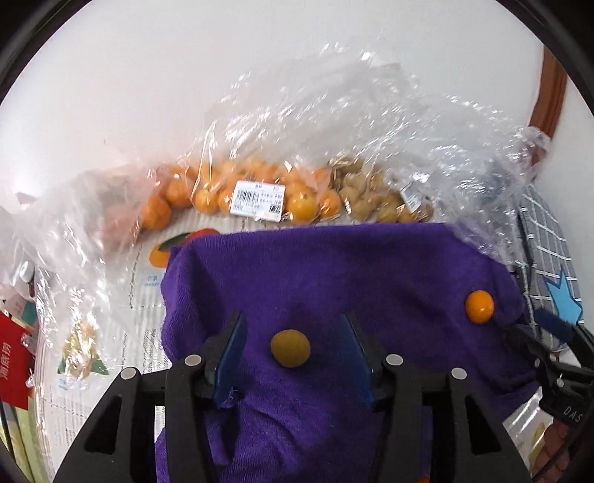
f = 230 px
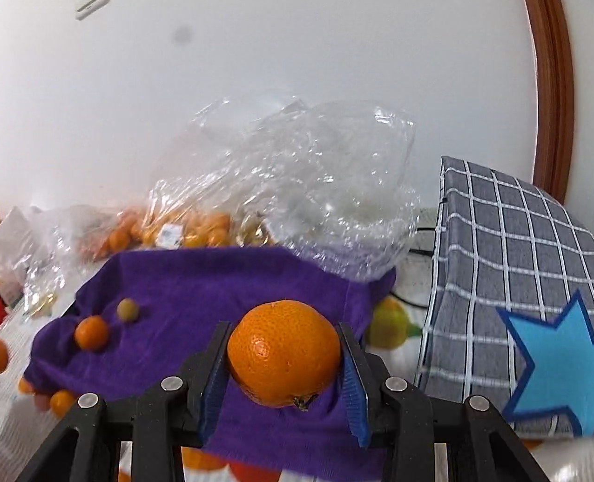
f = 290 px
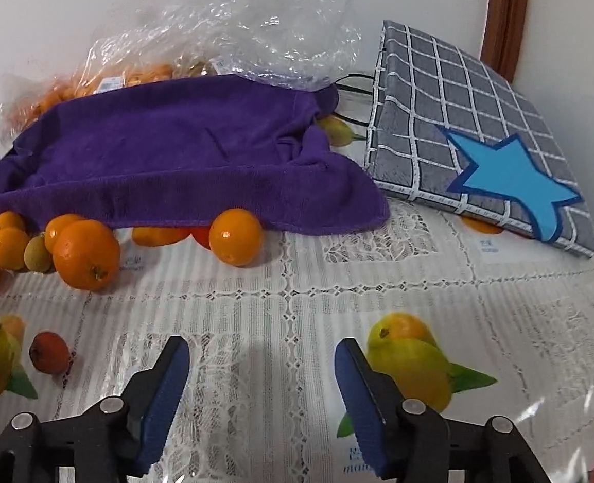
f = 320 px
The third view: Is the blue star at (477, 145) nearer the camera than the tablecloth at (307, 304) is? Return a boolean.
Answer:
false
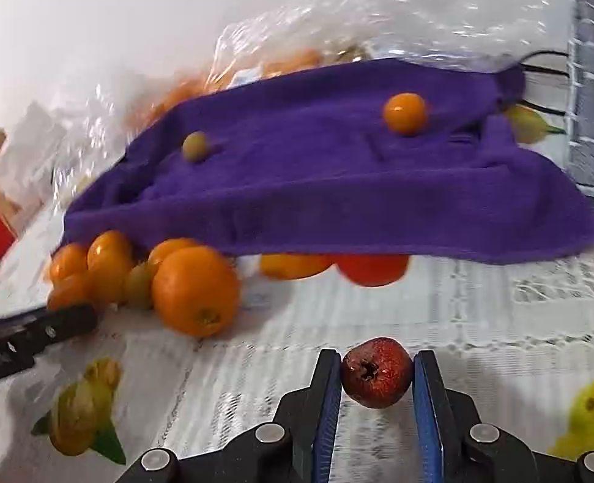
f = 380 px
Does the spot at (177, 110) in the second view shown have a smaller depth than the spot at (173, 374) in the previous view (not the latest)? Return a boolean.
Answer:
false
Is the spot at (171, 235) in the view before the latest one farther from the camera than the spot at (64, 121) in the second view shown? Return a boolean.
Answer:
false
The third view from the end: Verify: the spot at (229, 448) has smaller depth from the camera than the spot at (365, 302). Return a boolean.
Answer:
true
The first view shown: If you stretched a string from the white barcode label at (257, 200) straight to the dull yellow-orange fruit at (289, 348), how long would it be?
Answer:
~15.3 centimetres
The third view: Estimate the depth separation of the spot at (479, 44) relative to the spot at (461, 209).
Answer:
~23.5 centimetres
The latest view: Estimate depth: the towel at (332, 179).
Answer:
~17.6 centimetres
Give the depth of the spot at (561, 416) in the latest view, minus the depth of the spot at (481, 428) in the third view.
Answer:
2.8 centimetres
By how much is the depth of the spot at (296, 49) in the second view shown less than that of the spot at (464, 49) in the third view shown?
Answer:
10.3 centimetres
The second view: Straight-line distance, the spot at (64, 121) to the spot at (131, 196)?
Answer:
~25.4 centimetres
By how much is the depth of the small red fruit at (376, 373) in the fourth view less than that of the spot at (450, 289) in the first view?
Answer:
8.8 centimetres
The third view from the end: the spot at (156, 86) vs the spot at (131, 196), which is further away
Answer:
the spot at (131, 196)
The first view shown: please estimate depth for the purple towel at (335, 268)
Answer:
~20.7 centimetres
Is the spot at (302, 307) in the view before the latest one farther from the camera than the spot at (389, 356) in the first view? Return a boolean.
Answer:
true
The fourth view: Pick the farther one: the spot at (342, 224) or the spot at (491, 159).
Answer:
the spot at (342, 224)
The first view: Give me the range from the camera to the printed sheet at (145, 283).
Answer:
~19.9 centimetres
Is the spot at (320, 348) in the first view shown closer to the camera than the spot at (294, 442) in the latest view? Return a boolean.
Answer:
false
